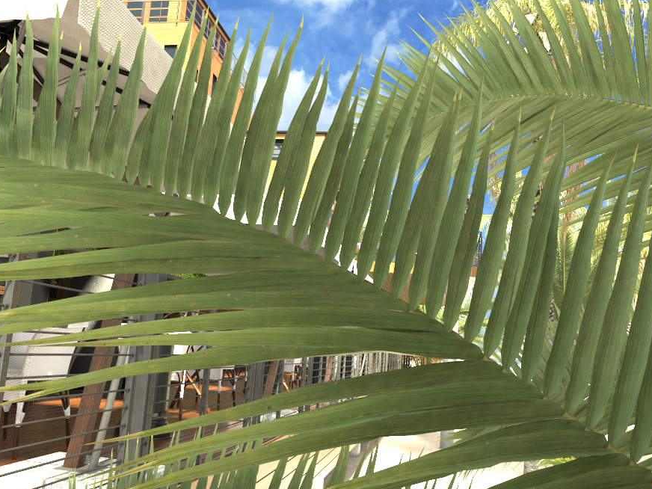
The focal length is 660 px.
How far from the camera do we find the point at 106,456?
3828 millimetres

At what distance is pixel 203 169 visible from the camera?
0.68 m

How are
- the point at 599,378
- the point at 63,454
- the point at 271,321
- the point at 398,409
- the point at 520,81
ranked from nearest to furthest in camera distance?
the point at 398,409 → the point at 271,321 → the point at 599,378 → the point at 520,81 → the point at 63,454

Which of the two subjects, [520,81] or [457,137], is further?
[457,137]

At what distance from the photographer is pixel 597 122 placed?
1.29 m

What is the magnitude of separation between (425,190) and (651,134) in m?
0.73

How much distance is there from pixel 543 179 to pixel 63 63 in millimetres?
3149

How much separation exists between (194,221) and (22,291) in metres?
6.21

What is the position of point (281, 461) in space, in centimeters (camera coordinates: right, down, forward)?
(-9, 43, 131)

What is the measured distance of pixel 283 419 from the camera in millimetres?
320

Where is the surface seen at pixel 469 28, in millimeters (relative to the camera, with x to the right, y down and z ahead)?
(3509, -5308, 16252)

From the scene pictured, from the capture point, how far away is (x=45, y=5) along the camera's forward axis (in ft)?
6.77

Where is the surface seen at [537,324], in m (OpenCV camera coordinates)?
(0.17, 0.07, 0.54)

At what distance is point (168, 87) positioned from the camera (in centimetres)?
76

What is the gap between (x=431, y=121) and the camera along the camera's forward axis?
1802mm

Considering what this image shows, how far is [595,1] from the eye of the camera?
139 cm

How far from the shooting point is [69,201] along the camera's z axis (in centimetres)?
56

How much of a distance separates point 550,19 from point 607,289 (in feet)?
54.1

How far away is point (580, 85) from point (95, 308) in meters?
1.25

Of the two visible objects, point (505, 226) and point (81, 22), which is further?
point (81, 22)

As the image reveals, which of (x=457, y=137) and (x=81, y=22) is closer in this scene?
(x=457, y=137)

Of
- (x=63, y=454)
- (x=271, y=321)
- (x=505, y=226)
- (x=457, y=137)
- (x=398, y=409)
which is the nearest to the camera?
(x=398, y=409)

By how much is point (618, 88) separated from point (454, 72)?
1.62 feet
